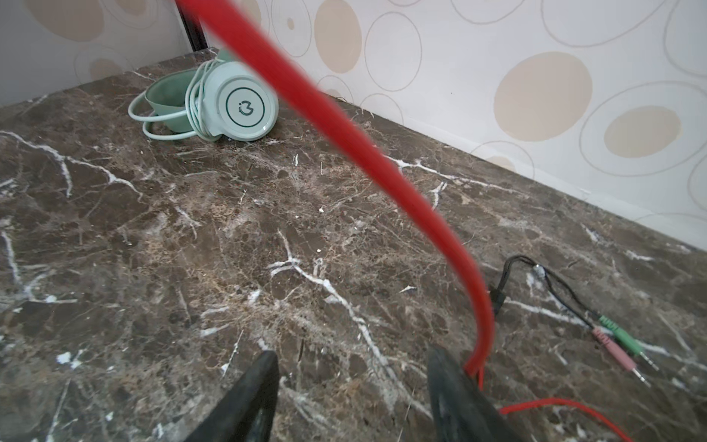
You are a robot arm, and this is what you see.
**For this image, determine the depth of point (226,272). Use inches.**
around 10.2 in

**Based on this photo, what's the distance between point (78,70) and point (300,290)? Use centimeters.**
around 68.3 cm

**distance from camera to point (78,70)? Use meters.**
around 0.516 m

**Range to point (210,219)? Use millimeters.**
around 298 mm

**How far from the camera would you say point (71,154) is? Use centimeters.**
around 35.5 cm

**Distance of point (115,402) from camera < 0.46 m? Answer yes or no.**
yes

